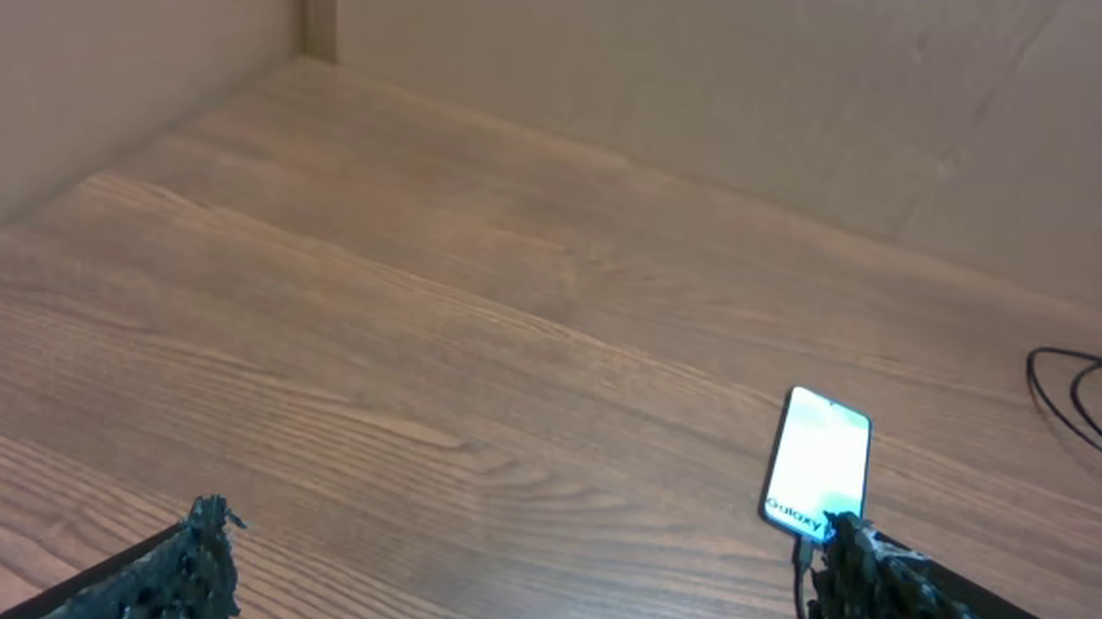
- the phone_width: 8.1 cm
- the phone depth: 52.4 cm
